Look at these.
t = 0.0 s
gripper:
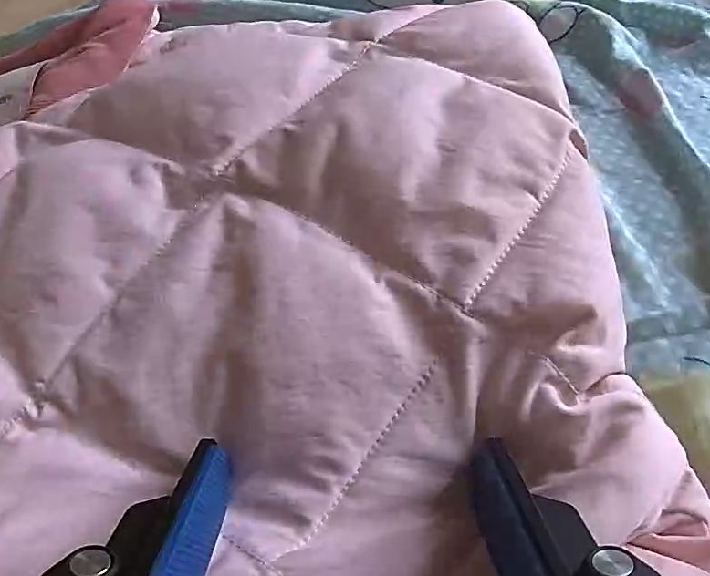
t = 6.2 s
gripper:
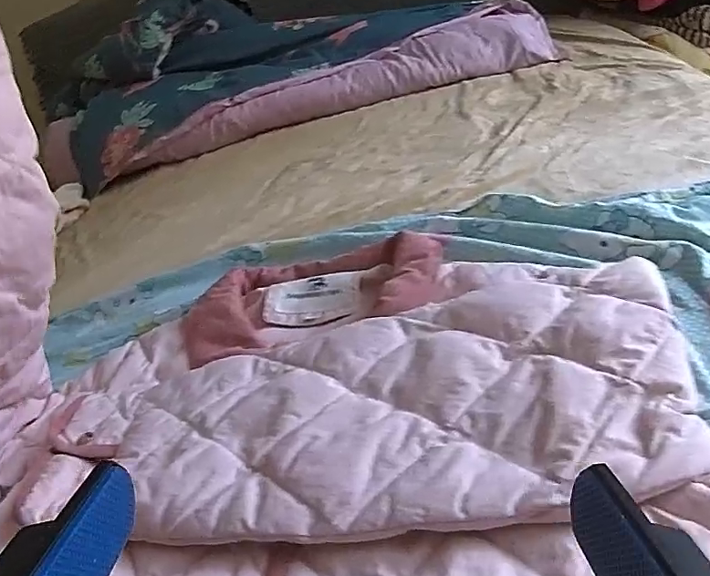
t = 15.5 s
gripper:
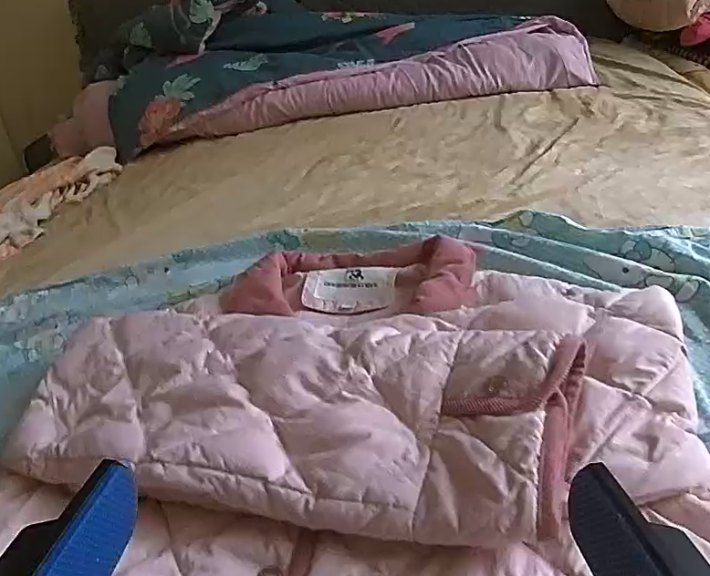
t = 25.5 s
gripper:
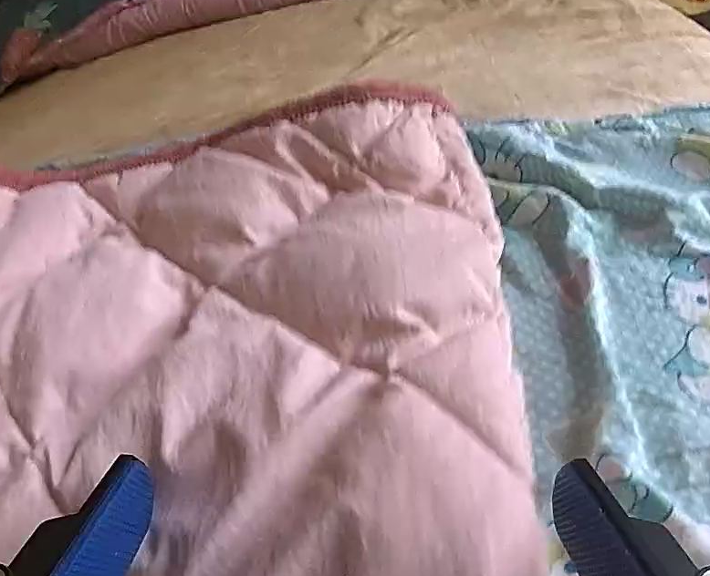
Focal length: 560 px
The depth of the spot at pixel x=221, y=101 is 61 cm.
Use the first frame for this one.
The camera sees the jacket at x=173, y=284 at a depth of 12 cm.
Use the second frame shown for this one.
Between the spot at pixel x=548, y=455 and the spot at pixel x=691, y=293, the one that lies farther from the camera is the spot at pixel x=691, y=293.
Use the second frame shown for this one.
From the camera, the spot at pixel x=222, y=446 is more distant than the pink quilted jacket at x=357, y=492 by 6 cm.
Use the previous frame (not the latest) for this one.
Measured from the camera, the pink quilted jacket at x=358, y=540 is 29 cm away.
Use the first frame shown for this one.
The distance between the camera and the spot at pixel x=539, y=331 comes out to 11 cm.
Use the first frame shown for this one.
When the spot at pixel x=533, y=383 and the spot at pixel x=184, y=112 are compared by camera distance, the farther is the spot at pixel x=184, y=112.
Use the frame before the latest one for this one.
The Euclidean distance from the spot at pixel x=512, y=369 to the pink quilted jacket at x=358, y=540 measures 13 cm.
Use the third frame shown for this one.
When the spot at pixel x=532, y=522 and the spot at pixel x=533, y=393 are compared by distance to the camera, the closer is the spot at pixel x=532, y=522.
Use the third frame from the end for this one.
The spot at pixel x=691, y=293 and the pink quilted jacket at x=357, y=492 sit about 31 cm from each other.
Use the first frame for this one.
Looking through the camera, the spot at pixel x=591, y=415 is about 10 cm away.
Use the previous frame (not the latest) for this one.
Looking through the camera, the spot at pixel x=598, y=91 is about 108 cm away.
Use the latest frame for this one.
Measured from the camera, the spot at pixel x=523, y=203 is 32 cm away.
